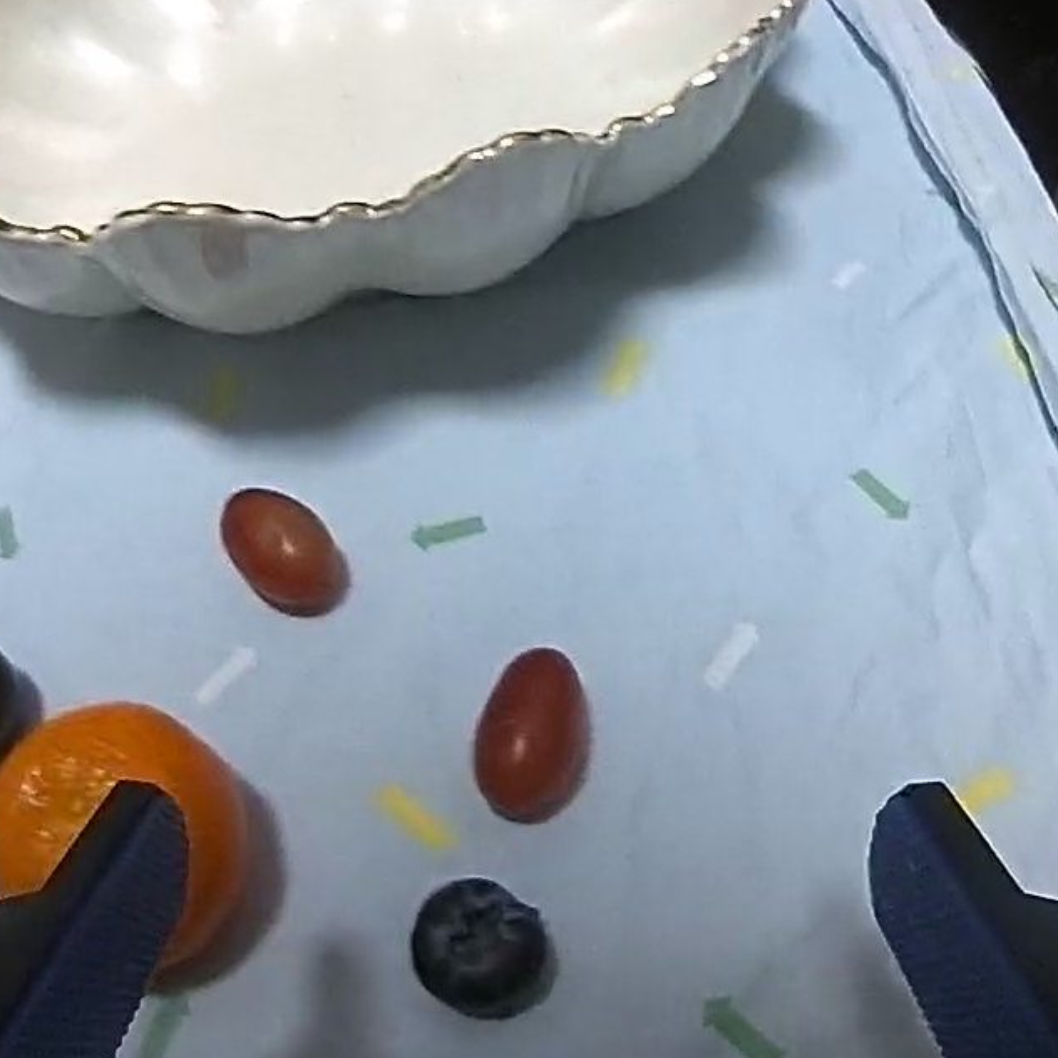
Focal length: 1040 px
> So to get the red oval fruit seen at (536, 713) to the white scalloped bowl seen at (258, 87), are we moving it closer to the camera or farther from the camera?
farther
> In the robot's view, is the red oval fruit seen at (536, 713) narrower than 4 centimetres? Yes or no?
yes
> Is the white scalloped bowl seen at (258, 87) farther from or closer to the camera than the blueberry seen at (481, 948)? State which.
farther
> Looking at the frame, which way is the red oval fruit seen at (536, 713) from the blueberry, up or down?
up
